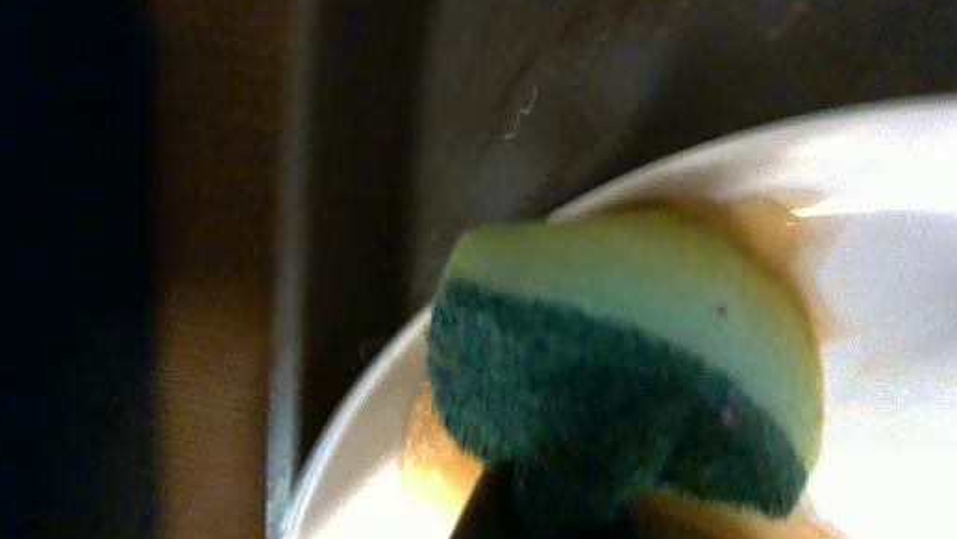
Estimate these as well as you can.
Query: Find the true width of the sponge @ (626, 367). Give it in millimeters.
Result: 37 millimeters
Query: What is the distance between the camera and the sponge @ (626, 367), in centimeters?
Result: 7.4 centimeters
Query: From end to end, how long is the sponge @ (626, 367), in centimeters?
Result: 5.6 centimeters
